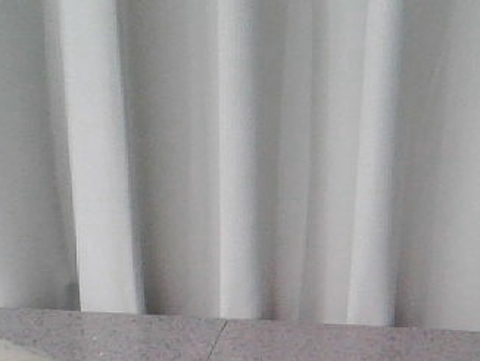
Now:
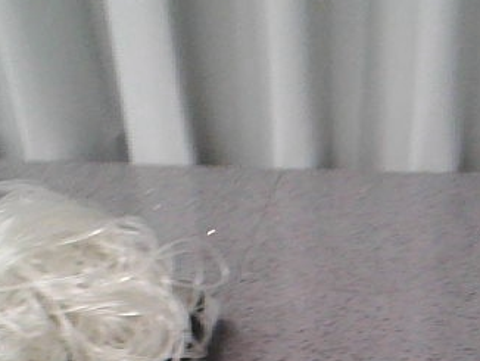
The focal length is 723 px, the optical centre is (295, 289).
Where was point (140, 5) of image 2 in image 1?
[99, 168]
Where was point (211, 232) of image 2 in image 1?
out of view
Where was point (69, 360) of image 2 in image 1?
out of view
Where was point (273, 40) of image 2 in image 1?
[220, 203]
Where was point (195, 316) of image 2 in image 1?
out of view
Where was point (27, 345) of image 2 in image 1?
out of view
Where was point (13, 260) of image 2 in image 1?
out of view
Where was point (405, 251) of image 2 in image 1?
out of view
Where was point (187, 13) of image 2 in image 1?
[143, 177]
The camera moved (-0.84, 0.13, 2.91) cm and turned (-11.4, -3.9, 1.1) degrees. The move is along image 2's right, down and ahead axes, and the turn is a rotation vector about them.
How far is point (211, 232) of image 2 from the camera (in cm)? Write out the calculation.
Same point in image 1: out of view, so can't triangulate
Depth ≈ 59.1 cm
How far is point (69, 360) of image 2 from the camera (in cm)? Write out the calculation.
Same point in image 1: out of view, so can't triangulate
Depth ≈ 35.7 cm
